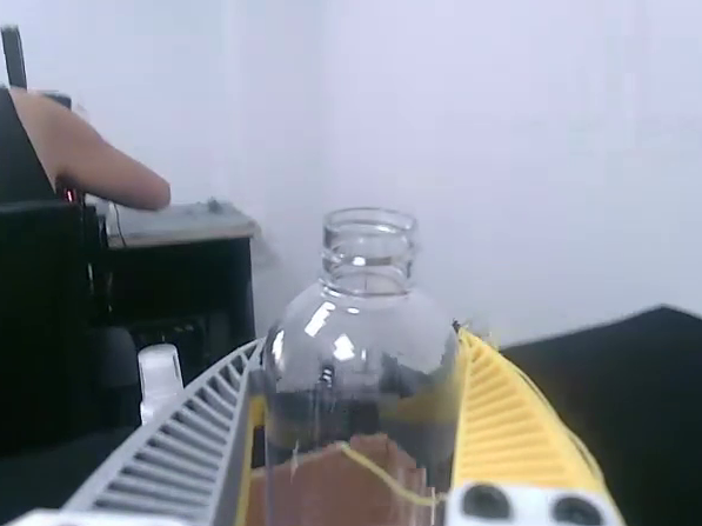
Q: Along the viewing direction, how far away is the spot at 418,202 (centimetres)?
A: 113.6 cm
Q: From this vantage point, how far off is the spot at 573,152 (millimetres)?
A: 803 mm
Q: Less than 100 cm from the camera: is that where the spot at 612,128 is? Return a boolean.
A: True
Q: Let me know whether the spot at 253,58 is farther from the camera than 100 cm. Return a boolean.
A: True
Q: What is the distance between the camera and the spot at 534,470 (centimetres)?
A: 8.6 cm
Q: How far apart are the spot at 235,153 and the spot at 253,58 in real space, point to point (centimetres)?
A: 34.2 cm
